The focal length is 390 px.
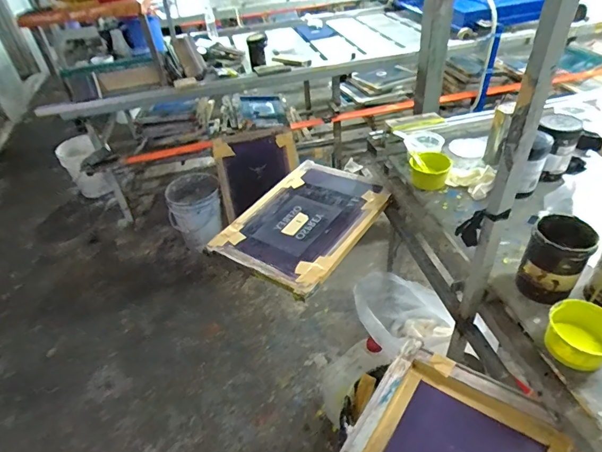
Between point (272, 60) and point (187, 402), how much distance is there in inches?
68.28

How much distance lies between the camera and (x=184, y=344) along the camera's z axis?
1.960 meters

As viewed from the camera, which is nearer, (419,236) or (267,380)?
(419,236)

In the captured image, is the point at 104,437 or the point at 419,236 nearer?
the point at 419,236

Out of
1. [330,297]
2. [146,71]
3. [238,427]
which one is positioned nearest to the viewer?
[238,427]

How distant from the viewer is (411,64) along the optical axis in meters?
2.485

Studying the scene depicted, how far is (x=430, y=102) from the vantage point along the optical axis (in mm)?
2041

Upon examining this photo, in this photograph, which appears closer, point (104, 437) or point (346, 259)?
point (104, 437)

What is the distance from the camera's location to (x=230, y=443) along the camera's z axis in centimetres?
152.3

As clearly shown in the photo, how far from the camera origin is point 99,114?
2417 millimetres

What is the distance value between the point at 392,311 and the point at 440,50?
4.198 feet

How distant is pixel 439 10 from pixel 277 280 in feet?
4.945

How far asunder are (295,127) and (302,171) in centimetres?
98.2

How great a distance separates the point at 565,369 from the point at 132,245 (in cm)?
253.7

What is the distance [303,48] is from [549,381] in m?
2.247

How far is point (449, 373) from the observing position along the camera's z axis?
0.849m

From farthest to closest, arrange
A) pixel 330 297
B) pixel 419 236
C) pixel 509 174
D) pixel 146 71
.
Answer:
pixel 146 71, pixel 330 297, pixel 419 236, pixel 509 174

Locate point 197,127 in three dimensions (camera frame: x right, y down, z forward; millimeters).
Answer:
(-704, -664, 2664)

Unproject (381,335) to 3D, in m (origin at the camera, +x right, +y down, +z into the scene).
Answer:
(0.285, 0.384, 1.382)

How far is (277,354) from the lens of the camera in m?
1.823

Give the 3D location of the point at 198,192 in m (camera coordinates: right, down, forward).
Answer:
(-0.642, -0.207, 2.452)

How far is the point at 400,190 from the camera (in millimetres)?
1249

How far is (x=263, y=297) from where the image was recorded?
2090 millimetres
